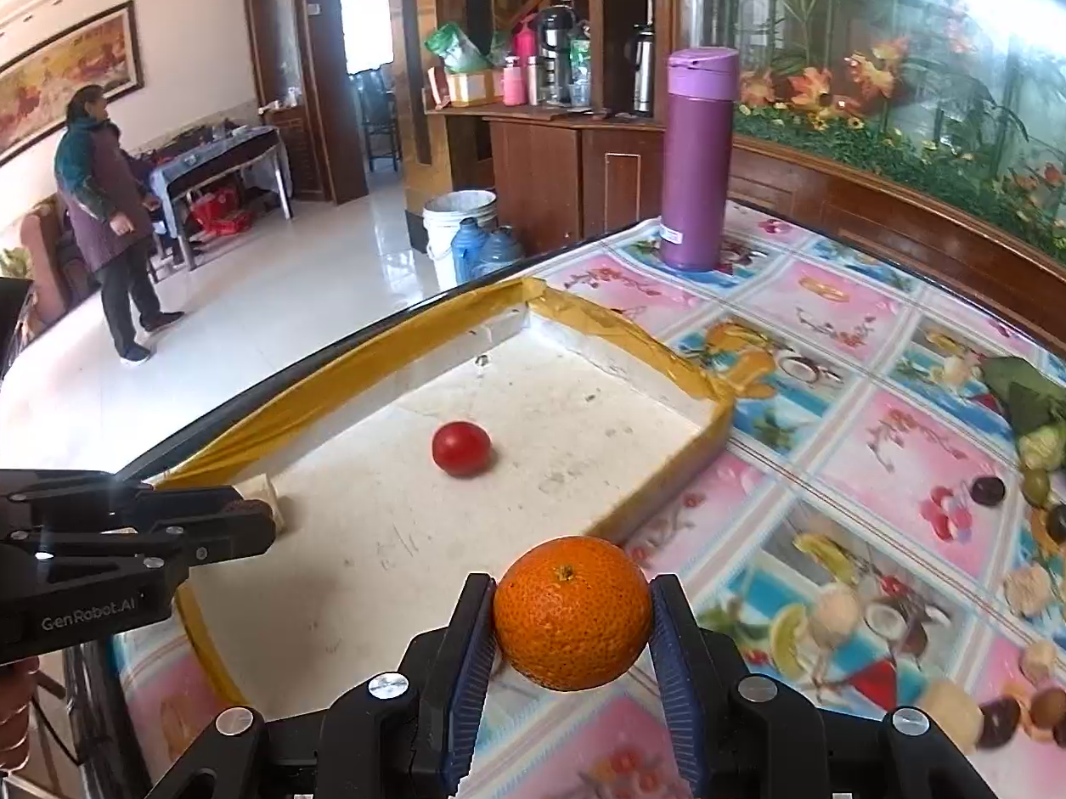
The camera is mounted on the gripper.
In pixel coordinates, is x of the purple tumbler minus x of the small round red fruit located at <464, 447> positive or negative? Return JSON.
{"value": "positive"}
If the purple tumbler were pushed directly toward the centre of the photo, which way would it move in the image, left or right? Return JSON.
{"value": "left"}
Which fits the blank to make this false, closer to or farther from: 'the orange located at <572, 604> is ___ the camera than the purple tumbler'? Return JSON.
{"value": "farther from"}
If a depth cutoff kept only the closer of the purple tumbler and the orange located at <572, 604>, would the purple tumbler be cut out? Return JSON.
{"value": "yes"}
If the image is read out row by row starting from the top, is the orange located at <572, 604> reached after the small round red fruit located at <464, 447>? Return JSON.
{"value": "yes"}
